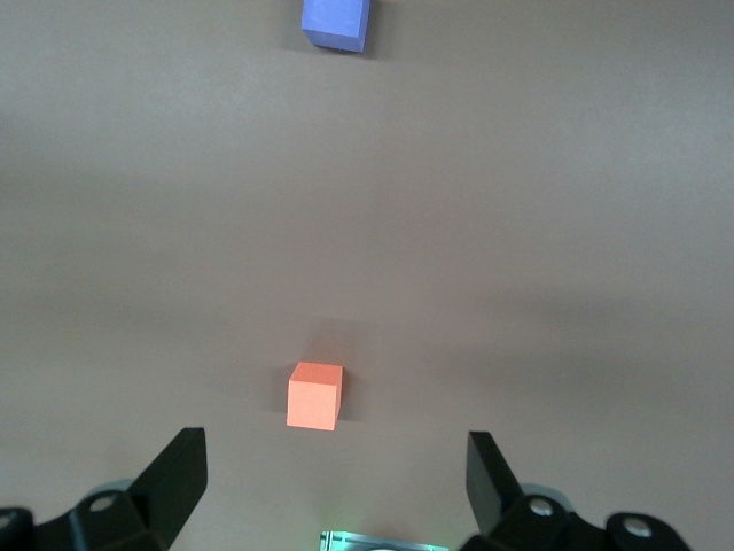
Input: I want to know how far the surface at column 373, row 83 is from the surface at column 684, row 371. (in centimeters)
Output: 53.6 centimeters.
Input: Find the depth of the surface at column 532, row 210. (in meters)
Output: 0.536 meters.
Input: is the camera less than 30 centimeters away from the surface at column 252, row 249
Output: No.
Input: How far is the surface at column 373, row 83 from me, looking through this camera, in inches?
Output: 20.2 inches.
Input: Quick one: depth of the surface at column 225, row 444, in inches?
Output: 25.2 inches.
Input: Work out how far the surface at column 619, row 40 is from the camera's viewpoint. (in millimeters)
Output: 487 millimeters.
